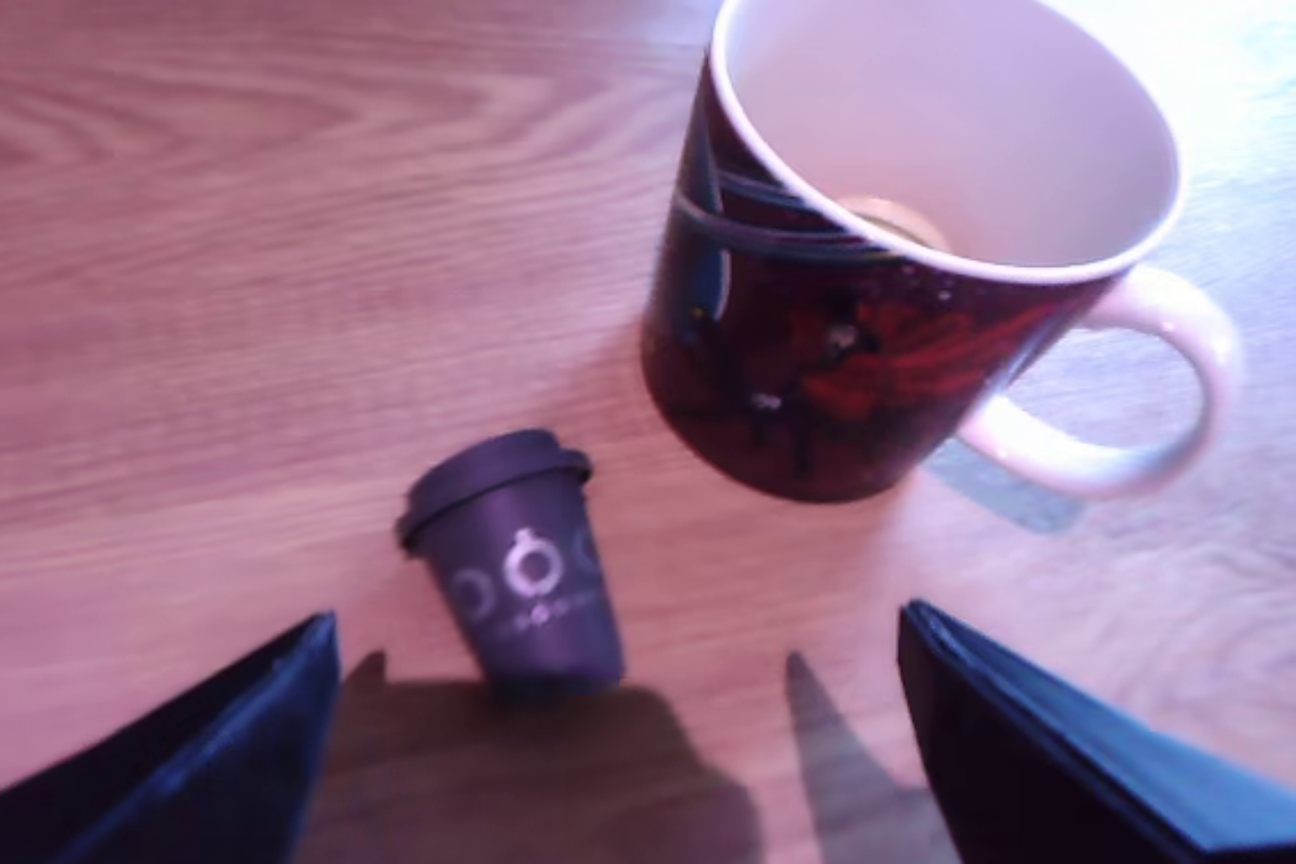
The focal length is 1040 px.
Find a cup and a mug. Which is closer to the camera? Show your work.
Cup: at (497, 517), depth ~ 16.3 cm
Mug: at (933, 184), depth ~ 22.5 cm
Compare the depths: 16.3 < 22.5
Closer to the camera: cup
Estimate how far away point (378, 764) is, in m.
0.175
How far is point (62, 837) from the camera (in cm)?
8.2
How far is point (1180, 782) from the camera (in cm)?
8.5
